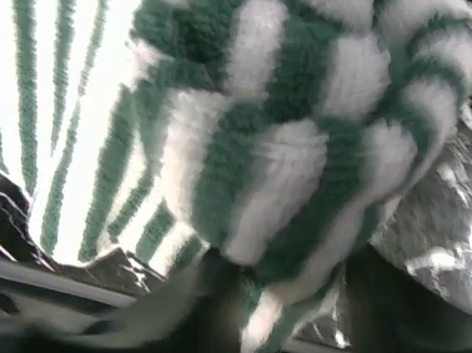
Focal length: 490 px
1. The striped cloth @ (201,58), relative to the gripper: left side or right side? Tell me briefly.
Left, that's it.
